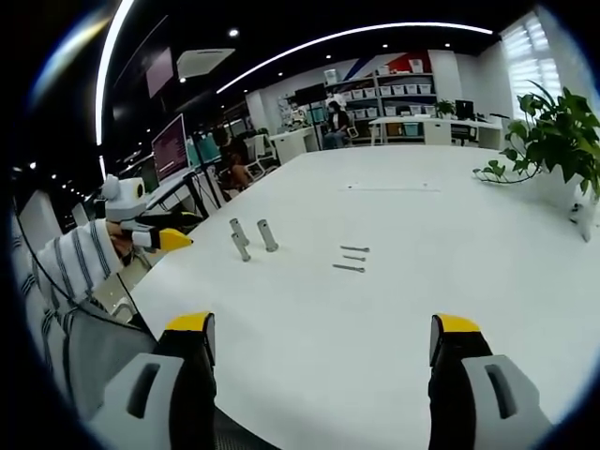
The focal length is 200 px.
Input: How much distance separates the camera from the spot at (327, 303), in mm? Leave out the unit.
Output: 258
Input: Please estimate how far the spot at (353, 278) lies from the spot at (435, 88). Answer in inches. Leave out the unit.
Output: 206.7
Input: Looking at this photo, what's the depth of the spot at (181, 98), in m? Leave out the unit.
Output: 3.101
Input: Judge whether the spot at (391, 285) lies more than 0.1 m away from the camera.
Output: Yes.
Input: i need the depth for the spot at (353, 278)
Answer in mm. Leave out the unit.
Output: 283
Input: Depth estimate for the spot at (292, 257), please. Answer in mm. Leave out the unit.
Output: 363
